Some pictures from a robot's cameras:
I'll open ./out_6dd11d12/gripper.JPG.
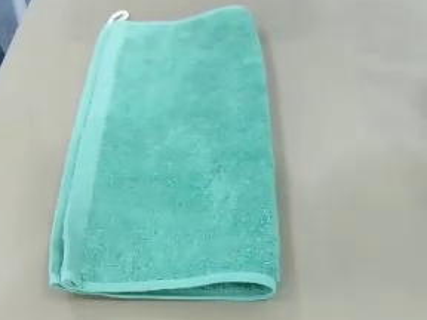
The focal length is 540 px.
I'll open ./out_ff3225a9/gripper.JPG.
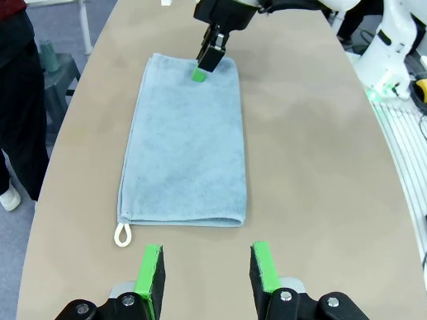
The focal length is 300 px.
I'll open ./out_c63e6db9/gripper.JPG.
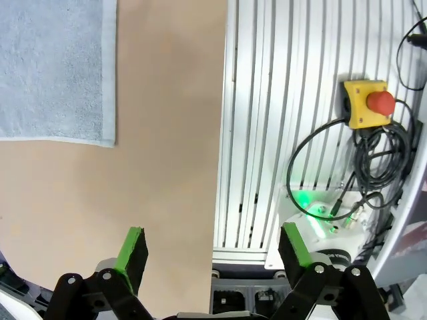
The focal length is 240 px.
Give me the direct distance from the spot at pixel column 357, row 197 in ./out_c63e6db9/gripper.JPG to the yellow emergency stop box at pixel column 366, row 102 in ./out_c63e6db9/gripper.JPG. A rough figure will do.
8 inches

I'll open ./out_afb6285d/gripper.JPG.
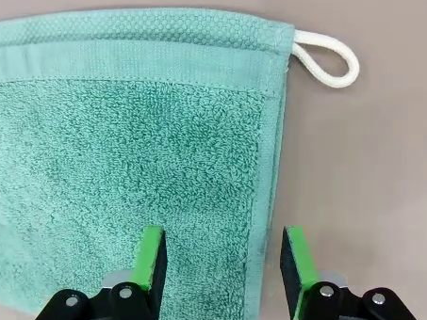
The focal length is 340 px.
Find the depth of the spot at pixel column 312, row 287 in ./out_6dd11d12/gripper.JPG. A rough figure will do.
15 inches

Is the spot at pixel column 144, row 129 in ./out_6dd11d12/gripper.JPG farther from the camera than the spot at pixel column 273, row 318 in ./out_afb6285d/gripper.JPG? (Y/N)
Y

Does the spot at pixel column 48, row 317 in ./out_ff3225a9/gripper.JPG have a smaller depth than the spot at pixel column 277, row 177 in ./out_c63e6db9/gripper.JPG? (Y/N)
Y

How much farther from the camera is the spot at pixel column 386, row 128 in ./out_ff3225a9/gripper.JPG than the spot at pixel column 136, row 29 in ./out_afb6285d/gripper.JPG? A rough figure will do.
25 inches

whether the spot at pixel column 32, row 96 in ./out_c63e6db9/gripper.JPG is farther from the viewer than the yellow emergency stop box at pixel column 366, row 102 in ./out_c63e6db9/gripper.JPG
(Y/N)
N

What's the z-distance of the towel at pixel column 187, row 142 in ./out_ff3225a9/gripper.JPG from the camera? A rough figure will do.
18 inches

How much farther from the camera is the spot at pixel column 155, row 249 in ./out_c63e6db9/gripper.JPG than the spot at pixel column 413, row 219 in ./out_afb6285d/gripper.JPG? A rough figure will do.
9 inches

